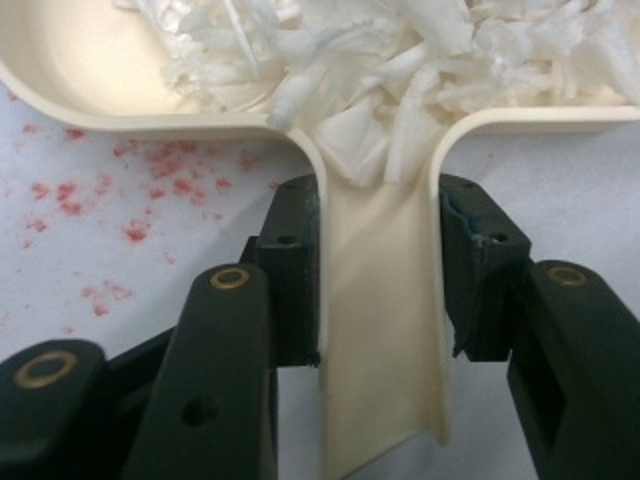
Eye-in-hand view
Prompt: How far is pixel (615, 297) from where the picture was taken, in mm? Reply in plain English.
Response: Looking through the camera, pixel (615, 297) is about 62 mm away.

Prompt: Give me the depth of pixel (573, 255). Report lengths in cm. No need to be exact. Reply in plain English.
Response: The estimated depth of pixel (573, 255) from the camera is 11 cm.

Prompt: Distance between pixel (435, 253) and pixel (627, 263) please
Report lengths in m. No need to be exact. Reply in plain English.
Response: The actual distance between pixel (435, 253) and pixel (627, 263) is close to 0.06 m.

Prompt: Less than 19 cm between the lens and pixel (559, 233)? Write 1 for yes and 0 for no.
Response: 1

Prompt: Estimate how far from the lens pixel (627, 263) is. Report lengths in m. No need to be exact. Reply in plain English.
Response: The estimated depth of pixel (627, 263) from the camera is 0.10 m.

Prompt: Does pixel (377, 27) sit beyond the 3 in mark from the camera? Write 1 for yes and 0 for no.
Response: 1

